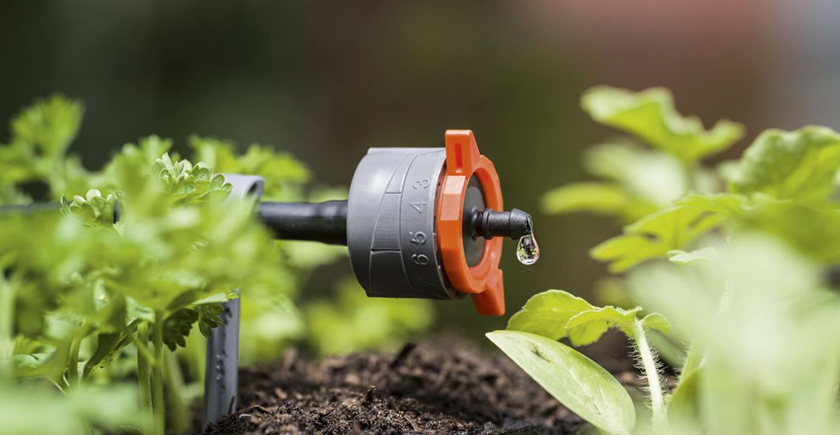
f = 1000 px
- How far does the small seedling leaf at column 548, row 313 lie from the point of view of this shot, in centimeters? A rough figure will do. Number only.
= 15
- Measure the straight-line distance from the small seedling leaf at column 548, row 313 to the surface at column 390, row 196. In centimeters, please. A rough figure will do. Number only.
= 3
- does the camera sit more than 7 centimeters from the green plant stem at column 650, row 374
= Yes.
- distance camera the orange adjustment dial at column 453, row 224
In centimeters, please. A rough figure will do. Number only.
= 14
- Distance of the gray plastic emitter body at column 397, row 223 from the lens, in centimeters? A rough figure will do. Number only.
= 14
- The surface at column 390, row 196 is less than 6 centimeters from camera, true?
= No.
